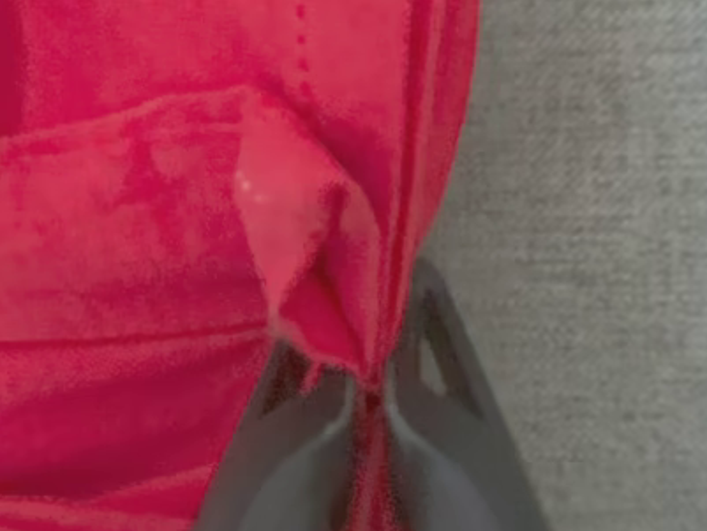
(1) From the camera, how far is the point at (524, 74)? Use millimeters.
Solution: 97
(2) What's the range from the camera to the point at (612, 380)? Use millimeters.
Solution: 97
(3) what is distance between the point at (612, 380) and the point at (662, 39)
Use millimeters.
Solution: 38
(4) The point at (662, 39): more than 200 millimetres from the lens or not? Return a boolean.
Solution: false
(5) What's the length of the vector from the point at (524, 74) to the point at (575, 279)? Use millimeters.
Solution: 24
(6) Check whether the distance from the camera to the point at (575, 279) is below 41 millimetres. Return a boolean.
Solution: false
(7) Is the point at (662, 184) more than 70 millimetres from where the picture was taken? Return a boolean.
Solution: true
